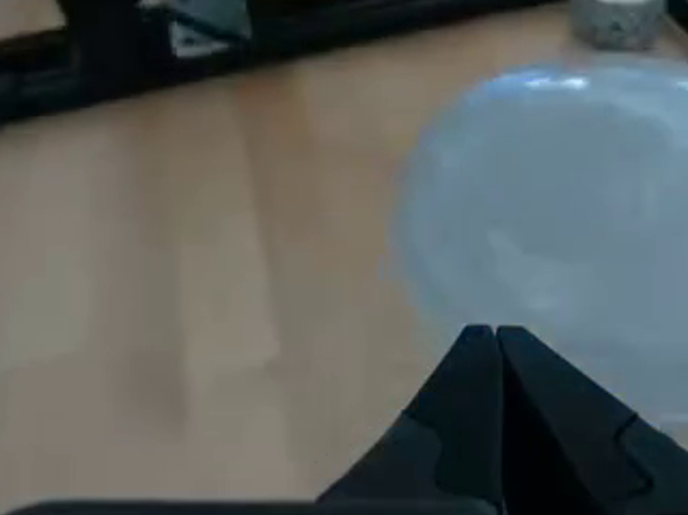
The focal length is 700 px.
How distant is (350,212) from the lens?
1.264ft

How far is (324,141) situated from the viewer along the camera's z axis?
426 millimetres

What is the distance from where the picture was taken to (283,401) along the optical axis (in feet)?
1.037

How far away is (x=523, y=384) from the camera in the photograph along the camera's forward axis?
82mm

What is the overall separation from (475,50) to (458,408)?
1.404 feet

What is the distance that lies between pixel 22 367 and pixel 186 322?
78 millimetres

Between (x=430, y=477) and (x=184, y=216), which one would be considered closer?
(x=430, y=477)

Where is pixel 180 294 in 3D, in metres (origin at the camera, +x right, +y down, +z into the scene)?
(-0.081, 0.018, 0.365)

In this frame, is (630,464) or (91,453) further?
(91,453)

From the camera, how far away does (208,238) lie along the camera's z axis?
38.9cm

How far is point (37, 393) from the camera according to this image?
1.115ft

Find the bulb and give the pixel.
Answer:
[635,240]

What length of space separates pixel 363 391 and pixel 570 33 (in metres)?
0.299

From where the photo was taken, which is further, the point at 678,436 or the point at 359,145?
the point at 359,145

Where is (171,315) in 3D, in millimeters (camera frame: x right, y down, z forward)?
(-83, 28, 358)

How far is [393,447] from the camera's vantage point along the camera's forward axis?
0.223 feet

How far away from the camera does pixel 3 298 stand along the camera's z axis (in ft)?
1.252

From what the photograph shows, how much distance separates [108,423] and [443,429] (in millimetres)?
282
